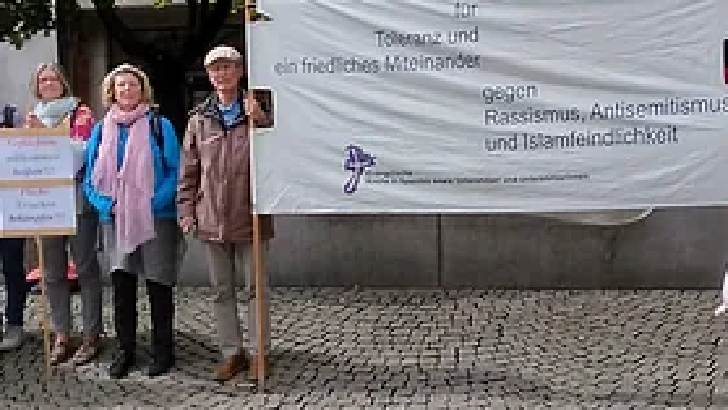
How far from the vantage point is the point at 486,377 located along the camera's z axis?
5535 millimetres

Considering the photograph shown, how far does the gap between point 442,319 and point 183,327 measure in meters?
1.73

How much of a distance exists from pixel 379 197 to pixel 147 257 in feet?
4.57

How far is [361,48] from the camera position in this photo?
5277 mm

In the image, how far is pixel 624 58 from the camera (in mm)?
4898

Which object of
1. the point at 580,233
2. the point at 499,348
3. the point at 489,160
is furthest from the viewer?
the point at 580,233

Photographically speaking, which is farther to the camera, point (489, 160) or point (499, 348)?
point (499, 348)

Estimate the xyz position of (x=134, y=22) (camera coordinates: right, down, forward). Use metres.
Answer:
(-4.66, -3.74, 20.50)

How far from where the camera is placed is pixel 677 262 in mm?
7345

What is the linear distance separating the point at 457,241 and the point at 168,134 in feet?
9.11

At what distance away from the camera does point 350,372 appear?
227 inches

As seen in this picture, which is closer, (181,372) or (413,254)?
(181,372)

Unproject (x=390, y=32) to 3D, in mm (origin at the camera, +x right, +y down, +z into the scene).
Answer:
(141, -913, 5229)

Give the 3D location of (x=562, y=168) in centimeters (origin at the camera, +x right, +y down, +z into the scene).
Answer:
(102, -19, 506)

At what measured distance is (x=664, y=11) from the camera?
15.7 feet

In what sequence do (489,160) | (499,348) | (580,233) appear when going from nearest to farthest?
1. (489,160)
2. (499,348)
3. (580,233)

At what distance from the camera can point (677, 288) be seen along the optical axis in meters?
7.33

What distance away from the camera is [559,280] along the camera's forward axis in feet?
24.8

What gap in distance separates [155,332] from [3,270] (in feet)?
4.38

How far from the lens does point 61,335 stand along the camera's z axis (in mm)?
6189

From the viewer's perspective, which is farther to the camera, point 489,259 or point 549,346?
point 489,259

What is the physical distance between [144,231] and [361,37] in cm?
162

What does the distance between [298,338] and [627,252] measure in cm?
259
